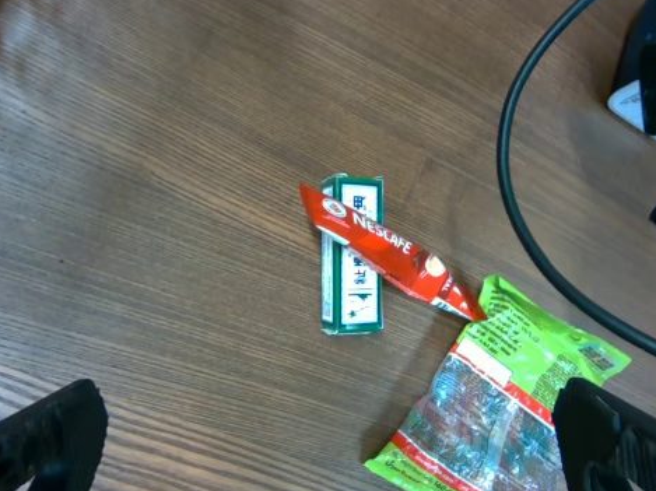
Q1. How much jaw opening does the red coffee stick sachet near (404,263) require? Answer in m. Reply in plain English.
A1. Edge to edge, the red coffee stick sachet near (404,263) spans 0.026 m.

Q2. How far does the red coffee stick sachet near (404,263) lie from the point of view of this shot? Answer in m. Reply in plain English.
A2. The red coffee stick sachet near (404,263) sits 0.283 m from the camera.

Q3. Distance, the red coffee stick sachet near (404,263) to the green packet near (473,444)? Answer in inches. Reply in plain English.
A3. The red coffee stick sachet near (404,263) and the green packet near (473,444) sit about 5.4 in from each other.

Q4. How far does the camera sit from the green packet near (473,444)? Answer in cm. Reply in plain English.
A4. The green packet near (473,444) is at a depth of 30.7 cm.

